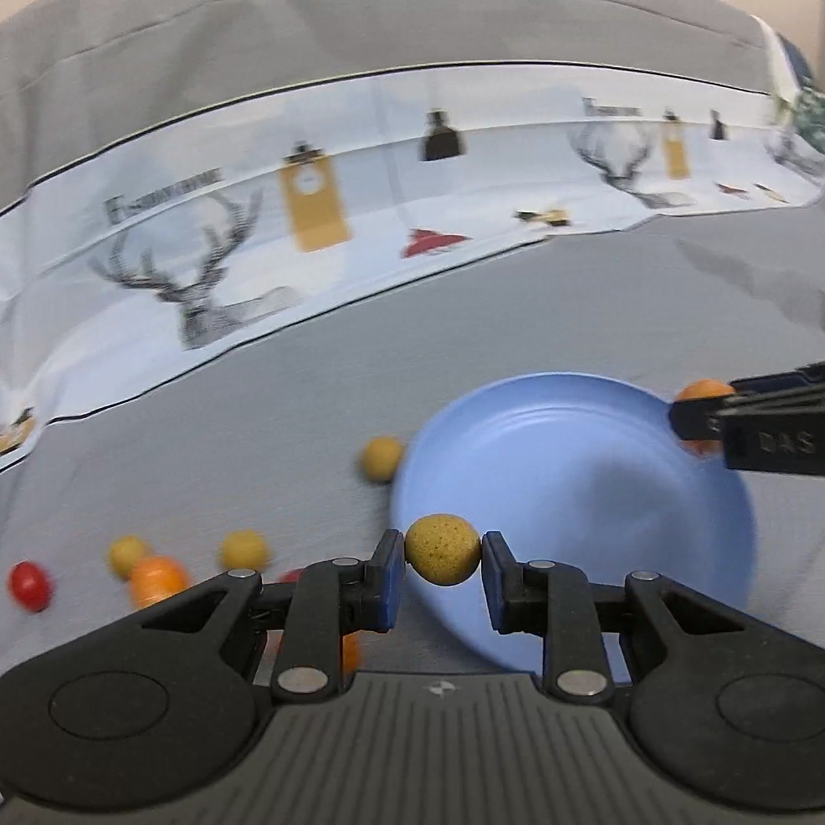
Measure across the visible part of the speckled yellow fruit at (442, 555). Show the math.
Physical size ≈ 2.3 cm
Opposite edges: (442, 514), (442, 586)
Size in the image = 586 - 514 = 72 px
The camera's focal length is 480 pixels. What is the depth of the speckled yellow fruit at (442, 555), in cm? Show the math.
Distance = focal length × physical size / size in the image = 480 × 2.3 / 72 = 15.3 cm
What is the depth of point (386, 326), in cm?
38.3
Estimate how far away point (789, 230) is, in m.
0.575
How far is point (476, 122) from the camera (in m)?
0.497
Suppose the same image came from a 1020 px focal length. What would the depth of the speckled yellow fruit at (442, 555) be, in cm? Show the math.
Distance = focal length × physical size / size in the image = 1020 × 2.3 / 72 = 32.6 cm
